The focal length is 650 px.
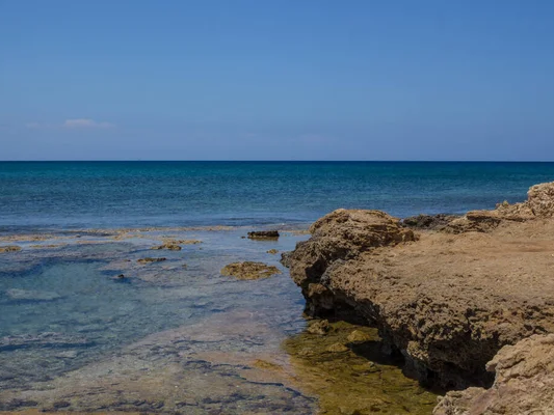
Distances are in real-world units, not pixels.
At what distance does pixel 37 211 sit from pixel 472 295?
36.2 metres

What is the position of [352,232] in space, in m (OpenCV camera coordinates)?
(1.44, 0.48, 12.40)

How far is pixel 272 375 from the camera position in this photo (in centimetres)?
1029

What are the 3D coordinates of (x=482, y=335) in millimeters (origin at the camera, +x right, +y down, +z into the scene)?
(2542, 1586, 8083)

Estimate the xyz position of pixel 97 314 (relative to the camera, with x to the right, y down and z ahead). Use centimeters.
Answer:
(-395, 236, 1422)

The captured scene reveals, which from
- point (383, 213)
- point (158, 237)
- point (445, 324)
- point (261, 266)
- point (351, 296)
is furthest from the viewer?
point (158, 237)

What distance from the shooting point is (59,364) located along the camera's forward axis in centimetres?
1085

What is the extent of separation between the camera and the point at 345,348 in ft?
38.1

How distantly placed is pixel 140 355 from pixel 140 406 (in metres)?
2.34

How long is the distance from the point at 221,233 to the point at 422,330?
2015 centimetres

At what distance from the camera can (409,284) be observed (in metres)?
9.85

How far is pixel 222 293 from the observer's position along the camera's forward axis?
16.2 metres

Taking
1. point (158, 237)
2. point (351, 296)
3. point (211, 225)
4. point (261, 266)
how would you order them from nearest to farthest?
point (351, 296) → point (261, 266) → point (158, 237) → point (211, 225)

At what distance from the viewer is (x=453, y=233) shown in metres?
12.7

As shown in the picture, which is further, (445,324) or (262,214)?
(262,214)

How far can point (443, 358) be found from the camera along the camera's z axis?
884 centimetres

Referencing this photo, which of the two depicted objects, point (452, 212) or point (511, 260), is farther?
point (452, 212)

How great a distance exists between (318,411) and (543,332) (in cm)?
311

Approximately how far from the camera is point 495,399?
5033mm

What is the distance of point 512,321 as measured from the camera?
311 inches

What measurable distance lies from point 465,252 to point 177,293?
798 centimetres

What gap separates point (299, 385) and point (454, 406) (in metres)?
4.62

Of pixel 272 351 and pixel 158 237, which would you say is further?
pixel 158 237
